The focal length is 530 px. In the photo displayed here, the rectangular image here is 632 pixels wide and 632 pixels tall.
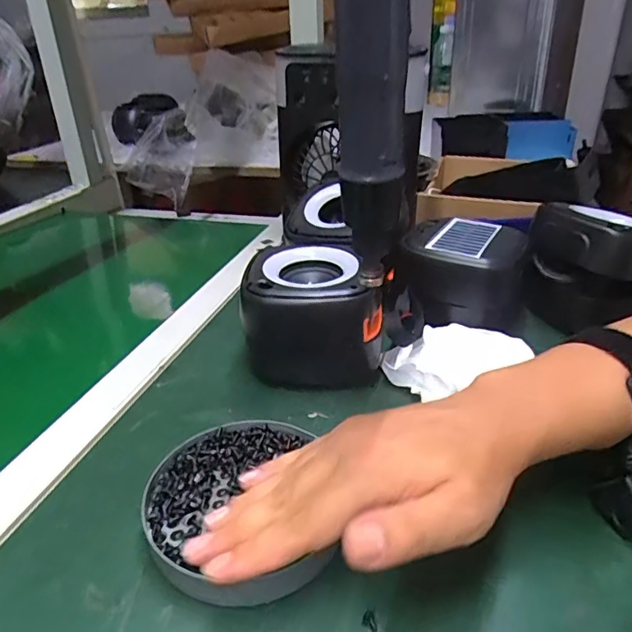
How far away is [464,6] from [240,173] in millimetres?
719

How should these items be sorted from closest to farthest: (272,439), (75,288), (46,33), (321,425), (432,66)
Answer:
(272,439)
(321,425)
(46,33)
(75,288)
(432,66)

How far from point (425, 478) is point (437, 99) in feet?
6.51

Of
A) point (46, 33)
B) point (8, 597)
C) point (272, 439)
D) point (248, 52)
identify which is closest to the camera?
point (8, 597)

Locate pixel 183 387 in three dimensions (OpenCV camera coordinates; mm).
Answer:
(-107, 58, 425)

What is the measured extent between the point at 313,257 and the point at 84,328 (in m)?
0.80

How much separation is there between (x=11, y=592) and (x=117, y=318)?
883 millimetres

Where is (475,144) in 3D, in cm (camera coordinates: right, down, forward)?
(32.0, -34.3, 105.6)

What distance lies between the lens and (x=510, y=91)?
1680 millimetres

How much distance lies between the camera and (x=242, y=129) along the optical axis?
1.12m

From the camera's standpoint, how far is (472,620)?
0.26 metres

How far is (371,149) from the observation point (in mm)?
246

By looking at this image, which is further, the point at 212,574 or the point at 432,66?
the point at 432,66

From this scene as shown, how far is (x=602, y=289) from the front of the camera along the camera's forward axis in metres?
0.46

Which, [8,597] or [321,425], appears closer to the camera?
[8,597]

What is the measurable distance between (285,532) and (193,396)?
0.648ft

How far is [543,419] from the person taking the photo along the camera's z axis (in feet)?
0.92

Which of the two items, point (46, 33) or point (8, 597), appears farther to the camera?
point (46, 33)

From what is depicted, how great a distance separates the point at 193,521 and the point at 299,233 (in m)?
0.29

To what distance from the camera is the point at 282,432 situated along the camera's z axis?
0.35m

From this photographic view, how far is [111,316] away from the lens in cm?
109.3

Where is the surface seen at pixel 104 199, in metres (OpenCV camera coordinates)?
(-0.400, -0.220, 0.997)

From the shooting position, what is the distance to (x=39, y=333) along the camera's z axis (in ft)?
3.41
